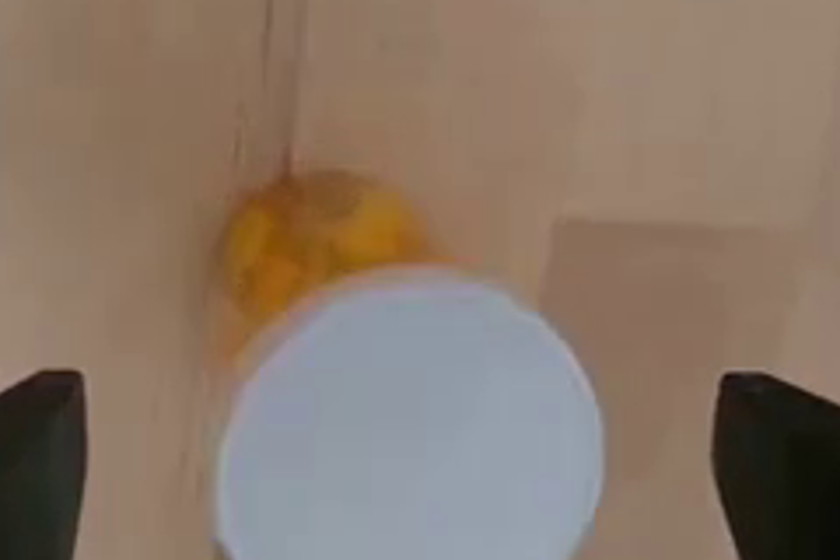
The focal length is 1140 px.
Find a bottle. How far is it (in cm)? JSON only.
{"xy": [407, 453], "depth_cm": 12.6}
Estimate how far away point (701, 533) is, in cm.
21.6
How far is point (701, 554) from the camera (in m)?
0.218
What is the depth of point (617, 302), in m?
0.200
